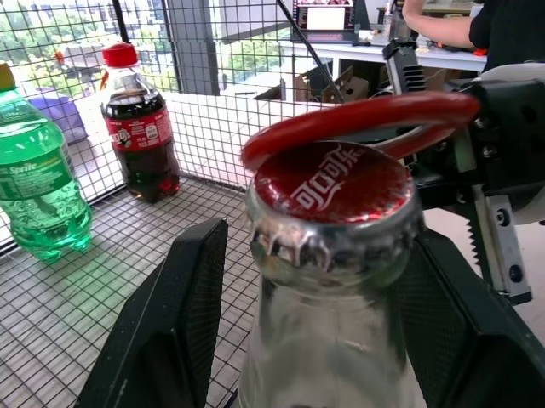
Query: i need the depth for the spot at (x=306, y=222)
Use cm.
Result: 6 cm
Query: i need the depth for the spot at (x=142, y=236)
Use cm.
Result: 32 cm
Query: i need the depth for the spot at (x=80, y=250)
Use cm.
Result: 30 cm
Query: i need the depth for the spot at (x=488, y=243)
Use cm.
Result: 12 cm
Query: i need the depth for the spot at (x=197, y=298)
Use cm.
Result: 7 cm
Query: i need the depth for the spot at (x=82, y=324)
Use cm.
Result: 24 cm
